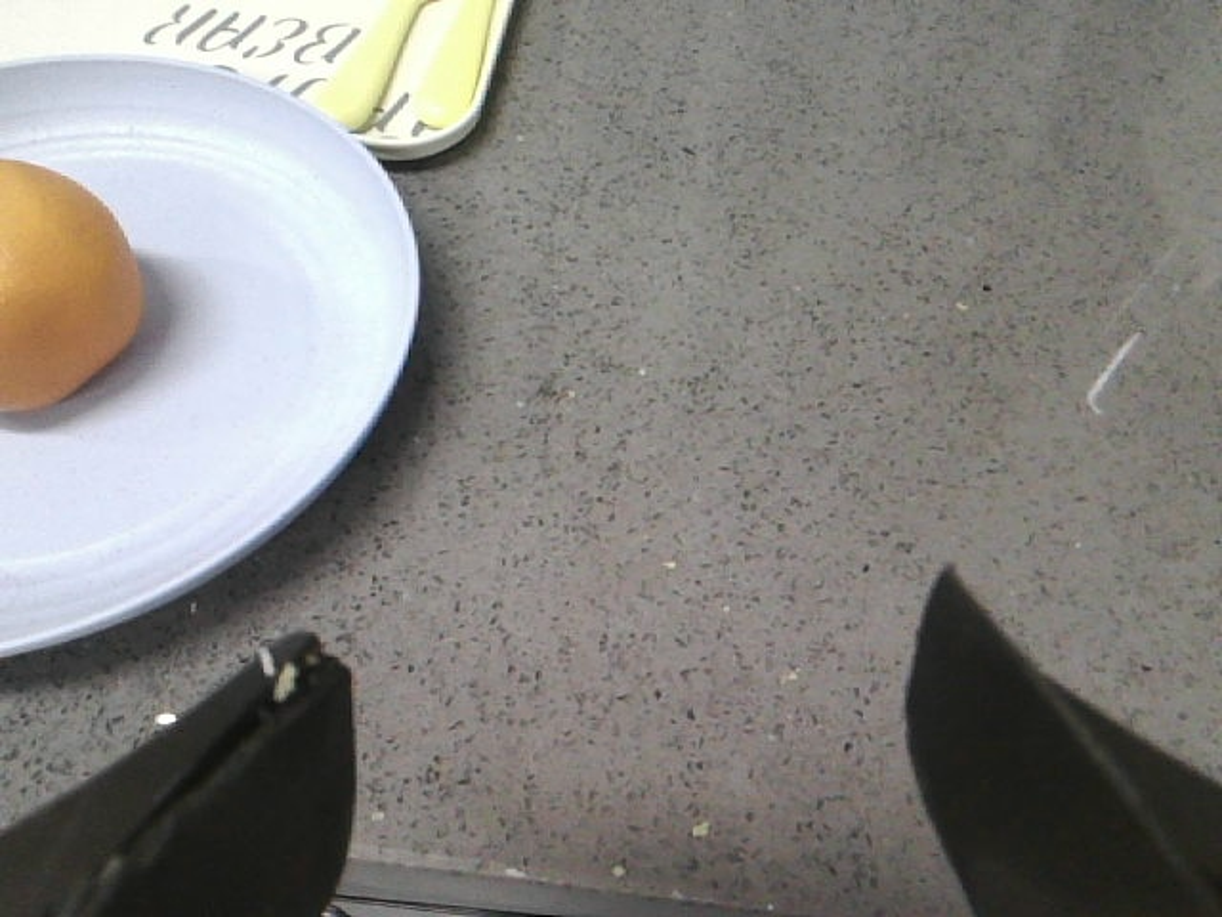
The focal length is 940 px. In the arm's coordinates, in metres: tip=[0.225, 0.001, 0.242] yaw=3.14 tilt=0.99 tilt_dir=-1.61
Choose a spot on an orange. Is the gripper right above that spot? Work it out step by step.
Orange: at (58, 287)
Going straight down, the gripper lands at: (602, 903)
Offset right in the picture ~ -0.146 m
Offset up in the picture ~ 0.139 m
Picture right, in the arm's axes = (cos(yaw), sin(yaw)) = (cos(3.14), sin(3.14)) = (-1.000, 0.002)
Picture up, in the arm's axes = (-sin(yaw), cos(yaw)) = (-0.002, -1.000)
Move = offset right * picture right + offset up * picture up = -0.146 * (-1.000, 0.002) + 0.139 * (-0.002, -1.000) = (0.146, -0.139) m
Target = tip + move = (0.225, 0.001) + (0.146, -0.139) = (0.371, -0.138) m
Length of the move = sqrt(0.146**2 + (-0.139)**2) = 0.202 m
Lined up (within 0.02 m)? 0.202 >= 0.02, so no
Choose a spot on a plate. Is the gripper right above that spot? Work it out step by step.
Plate: at (231, 383)
Going straight down, the gripper lands at: (602, 903)
Offset right in the picture ~ -0.117 m
Offset up in the picture ~ 0.148 m
Picture right, in the arm's axes = (cos(yaw), sin(yaw)) = (cos(3.14), sin(3.14)) = (-1.000, 0.002)
Picture up, in the arm's axes = (-sin(yaw), cos(yaw)) = (-0.002, -1.000)
Move = offset right * picture right + offset up * picture up = -0.117 * (-1.000, 0.002) + 0.148 * (-0.002, -1.000) = (0.117, -0.148) m
Target = tip + move = (0.225, 0.001) + (0.117, -0.148) = (0.342, -0.147) m
Length of the move = sqrt(0.117**2 + (-0.148)**2) = 0.189 m
Lined up (within 0.02 m)? 0.189 >= 0.02, so no
